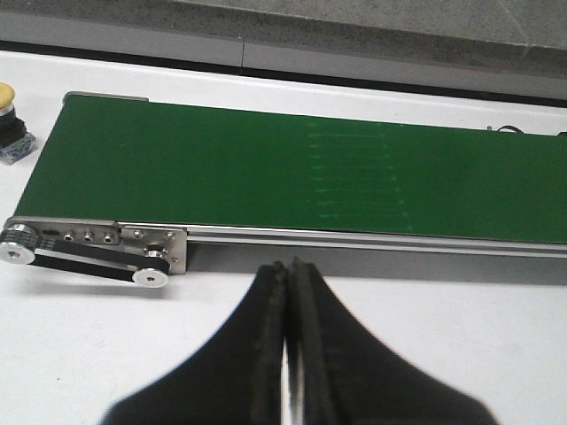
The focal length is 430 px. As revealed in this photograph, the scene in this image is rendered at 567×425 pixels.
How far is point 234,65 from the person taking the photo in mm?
601

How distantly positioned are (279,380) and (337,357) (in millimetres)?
16

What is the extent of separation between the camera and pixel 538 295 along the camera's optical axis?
43.0 centimetres

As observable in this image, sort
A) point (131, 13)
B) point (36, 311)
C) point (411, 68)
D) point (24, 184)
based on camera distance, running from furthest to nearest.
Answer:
point (411, 68), point (131, 13), point (24, 184), point (36, 311)

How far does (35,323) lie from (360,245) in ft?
0.88

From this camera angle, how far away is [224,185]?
1.231ft

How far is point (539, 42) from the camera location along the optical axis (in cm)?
58.2

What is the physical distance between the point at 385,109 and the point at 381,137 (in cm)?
16.8

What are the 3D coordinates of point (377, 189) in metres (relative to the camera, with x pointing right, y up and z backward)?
(0.085, 0.003, -0.397)

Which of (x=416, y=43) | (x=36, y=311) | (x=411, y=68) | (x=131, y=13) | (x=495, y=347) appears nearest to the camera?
(x=36, y=311)

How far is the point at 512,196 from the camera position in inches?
16.29

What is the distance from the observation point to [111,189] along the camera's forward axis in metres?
0.35

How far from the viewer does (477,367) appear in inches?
14.71

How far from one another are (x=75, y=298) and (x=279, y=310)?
321 mm

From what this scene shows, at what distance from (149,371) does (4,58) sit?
45.1cm

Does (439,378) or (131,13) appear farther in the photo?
(131,13)

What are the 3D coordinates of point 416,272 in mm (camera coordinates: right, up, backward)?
(131, -78, -431)

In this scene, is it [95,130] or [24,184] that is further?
[24,184]

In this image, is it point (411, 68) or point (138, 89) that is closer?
point (138, 89)

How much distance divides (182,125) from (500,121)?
17.60 inches

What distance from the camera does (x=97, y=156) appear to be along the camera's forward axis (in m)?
0.38

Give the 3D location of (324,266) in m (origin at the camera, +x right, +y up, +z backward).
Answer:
(0.039, -0.072, -0.421)

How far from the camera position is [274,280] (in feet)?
0.35
